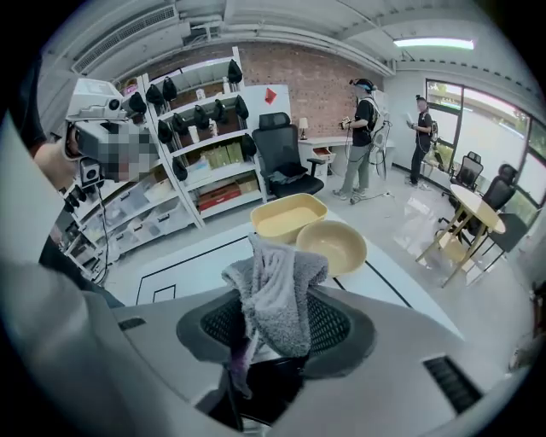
### Tell me the distance between the camera and the spot at (225, 254).
[1] 286 mm [2] 596 mm
[1] 286 mm

### the spot at (177, 279) vs the spot at (217, 116), which is further away
[1] the spot at (217, 116) [2] the spot at (177, 279)
[1] the spot at (217, 116)

### Estimate how far from the lens the spot at (327, 209) is.
[1] 283 mm [2] 398 mm
[1] 283 mm

### Say the depth of the spot at (241, 194).
[1] 972 mm [2] 1950 mm
[2] 1950 mm

### quick q: the spot at (188, 137) farther from cam than the spot at (272, 114)?
[1] No [2] Yes
[2] Yes

